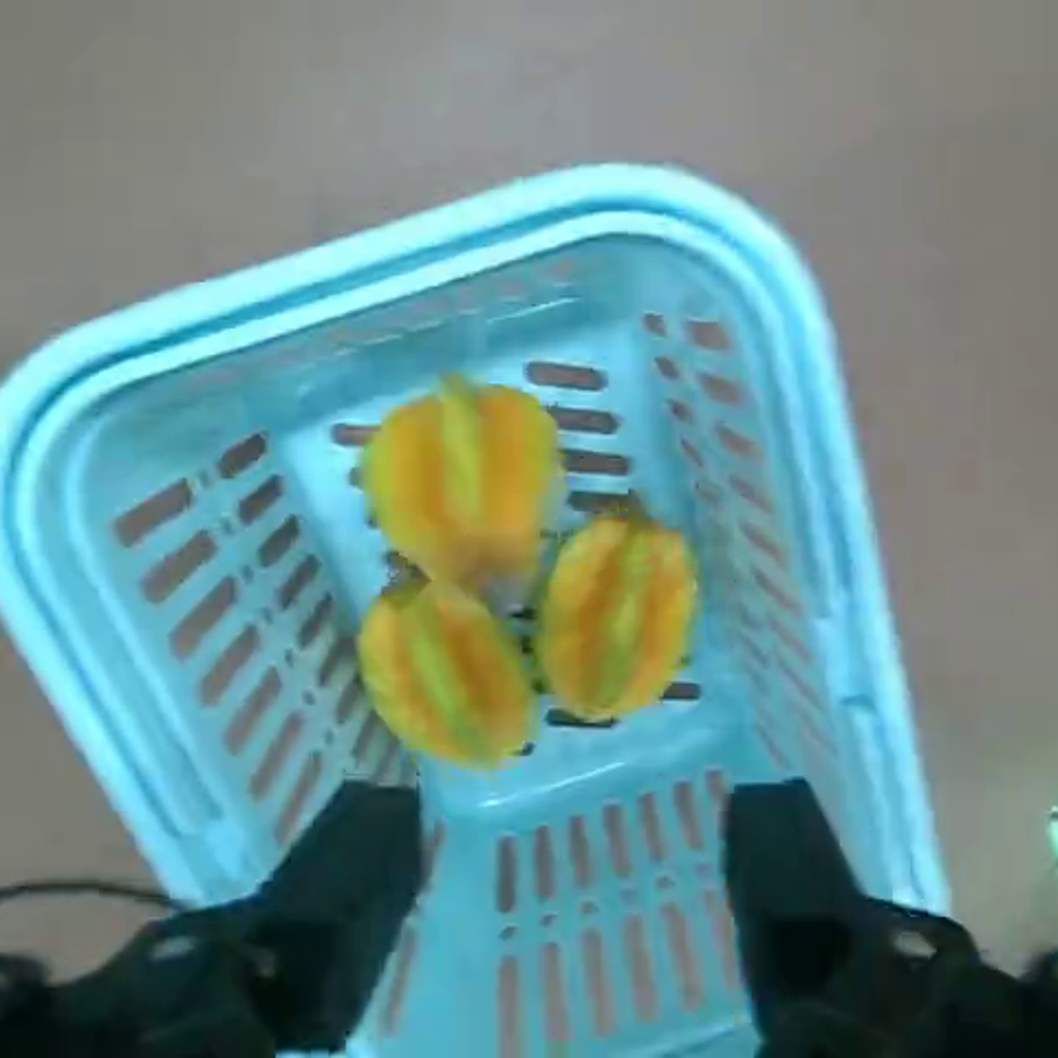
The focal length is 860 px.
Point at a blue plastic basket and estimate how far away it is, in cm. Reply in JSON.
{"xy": [179, 556], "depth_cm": 28.1}
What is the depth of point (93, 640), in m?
0.234
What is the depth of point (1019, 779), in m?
0.514
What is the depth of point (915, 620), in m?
0.469
